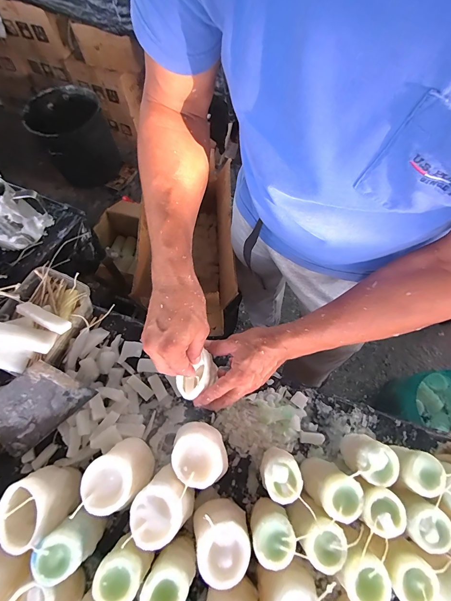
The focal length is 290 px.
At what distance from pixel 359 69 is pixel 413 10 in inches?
1.38

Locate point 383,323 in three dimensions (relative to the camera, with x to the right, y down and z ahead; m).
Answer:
(0.191, 0.027, 0.347)

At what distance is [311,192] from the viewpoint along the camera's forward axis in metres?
0.262

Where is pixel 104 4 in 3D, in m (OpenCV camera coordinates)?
(-0.428, -1.055, 1.016)

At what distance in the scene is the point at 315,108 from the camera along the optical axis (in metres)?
0.207

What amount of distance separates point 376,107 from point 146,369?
0.482 m

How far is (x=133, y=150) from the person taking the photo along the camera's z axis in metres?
1.695

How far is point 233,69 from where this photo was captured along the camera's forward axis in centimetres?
23.4

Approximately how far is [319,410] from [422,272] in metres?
0.291

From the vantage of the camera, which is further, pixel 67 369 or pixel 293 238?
pixel 67 369

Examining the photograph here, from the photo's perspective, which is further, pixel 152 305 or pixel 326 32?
pixel 152 305

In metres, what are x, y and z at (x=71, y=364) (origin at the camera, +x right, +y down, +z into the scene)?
(-0.258, 0.107, 0.510)

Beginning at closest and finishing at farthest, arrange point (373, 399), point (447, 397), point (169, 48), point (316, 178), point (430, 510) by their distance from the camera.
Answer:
1. point (316, 178)
2. point (169, 48)
3. point (430, 510)
4. point (447, 397)
5. point (373, 399)

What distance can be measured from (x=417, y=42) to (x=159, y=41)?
23.4cm

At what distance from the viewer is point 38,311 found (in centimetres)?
48.2

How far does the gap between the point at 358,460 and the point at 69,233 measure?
24.24 inches

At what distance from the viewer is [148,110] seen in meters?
0.354

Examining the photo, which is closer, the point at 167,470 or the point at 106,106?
the point at 167,470

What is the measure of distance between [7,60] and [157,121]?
5.752 feet

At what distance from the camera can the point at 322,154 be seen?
231mm

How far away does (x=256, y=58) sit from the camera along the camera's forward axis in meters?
0.214

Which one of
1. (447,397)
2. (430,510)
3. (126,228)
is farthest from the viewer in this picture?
(126,228)

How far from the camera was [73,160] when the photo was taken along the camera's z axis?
1.244 meters
